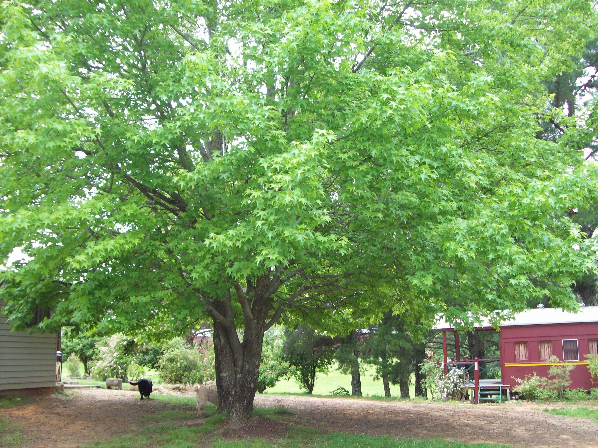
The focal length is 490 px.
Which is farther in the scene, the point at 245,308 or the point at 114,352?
the point at 114,352

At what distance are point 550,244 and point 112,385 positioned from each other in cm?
1727

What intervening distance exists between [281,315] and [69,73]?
9190 millimetres

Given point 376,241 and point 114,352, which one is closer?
point 376,241

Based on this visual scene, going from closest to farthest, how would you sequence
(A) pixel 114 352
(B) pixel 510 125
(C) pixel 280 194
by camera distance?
(C) pixel 280 194
(B) pixel 510 125
(A) pixel 114 352

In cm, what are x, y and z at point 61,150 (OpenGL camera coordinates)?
(-357, 111, -741)

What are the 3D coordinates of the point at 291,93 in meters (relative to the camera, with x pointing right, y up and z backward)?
(-0.13, 2.22, -8.34)

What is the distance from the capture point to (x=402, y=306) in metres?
13.2

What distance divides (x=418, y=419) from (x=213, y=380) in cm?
1031

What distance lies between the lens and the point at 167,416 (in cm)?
1282

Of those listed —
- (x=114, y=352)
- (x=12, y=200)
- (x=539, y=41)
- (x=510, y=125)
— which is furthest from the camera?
(x=114, y=352)

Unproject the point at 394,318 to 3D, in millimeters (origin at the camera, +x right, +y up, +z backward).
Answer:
(4158, -4111, -21438)

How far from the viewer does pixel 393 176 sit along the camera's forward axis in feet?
25.2

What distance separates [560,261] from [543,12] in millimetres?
6666

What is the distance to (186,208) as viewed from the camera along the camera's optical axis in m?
9.17

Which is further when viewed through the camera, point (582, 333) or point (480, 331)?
point (480, 331)

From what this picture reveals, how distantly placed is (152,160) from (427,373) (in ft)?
47.7

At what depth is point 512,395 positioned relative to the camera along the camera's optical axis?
18109 millimetres

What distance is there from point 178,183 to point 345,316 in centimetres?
883

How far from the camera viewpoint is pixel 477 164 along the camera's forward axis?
889 cm

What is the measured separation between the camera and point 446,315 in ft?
26.7

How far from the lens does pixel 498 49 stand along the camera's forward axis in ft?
36.3

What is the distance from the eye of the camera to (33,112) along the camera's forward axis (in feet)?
24.3
